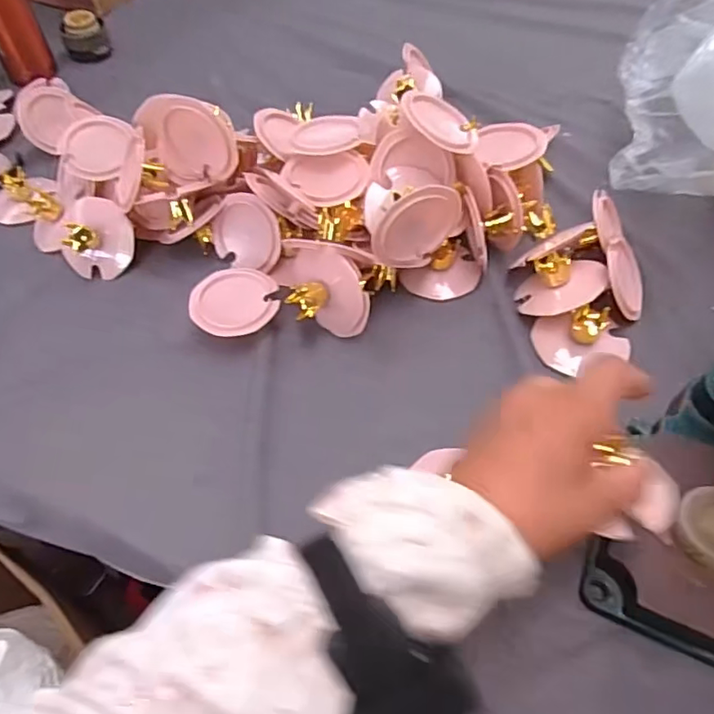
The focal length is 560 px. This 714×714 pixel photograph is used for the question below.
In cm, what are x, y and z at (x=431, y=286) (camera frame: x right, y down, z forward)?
(7.1, -6.7, 54.2)

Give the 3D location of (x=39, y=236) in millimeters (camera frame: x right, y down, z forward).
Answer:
(-324, -123, 561)

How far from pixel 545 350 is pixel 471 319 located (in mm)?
66

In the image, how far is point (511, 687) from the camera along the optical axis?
332 mm

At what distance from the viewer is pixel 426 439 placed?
427 mm

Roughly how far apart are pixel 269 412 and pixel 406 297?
0.567ft

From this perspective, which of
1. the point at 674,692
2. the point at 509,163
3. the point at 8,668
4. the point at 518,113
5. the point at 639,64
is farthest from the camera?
the point at 518,113

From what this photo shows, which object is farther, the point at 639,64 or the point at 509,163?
the point at 639,64

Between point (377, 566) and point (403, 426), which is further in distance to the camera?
point (403, 426)

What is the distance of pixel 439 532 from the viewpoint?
0.248 m

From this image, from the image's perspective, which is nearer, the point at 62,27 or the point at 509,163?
the point at 509,163

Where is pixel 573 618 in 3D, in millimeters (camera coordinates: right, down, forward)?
(135, 164, 355)

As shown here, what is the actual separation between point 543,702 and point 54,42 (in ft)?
3.174

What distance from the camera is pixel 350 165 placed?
502 mm

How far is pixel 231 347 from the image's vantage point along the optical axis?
47.8cm

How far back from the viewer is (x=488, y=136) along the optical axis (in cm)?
52.3

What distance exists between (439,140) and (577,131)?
0.289 metres

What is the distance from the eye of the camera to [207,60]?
77.0 centimetres

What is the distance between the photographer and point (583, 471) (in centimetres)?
27.1

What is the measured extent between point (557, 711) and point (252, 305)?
35.6 cm

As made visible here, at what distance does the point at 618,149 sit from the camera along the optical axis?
0.652 metres

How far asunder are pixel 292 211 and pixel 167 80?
374 millimetres

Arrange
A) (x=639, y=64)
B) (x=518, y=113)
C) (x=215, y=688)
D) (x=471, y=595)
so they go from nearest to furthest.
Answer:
(x=215, y=688) → (x=471, y=595) → (x=639, y=64) → (x=518, y=113)
